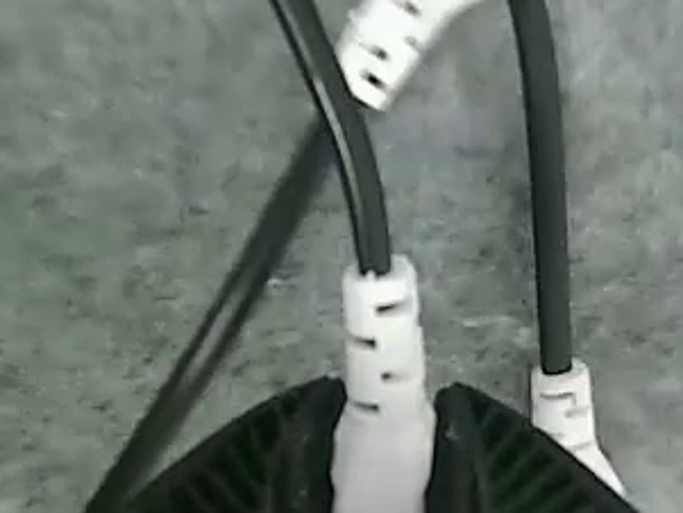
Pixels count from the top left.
Would you say the point at 527,389 lies more than 0.36 m from where the camera is? (Y/N)
=> N
Range to the point at 661,389?
=> Depth: 0.195 m.
how far the point at 207,48 from the point at 656,282
=> roughly 0.091 m
Depth reading at the point at 207,48?
=> It's about 0.145 m away.
How far from the point at 652,164 is the point at 293,328?
=> 0.067 m or so.
How far away from the viewer does the point at 656,282 sit?
=> 0.182 m.
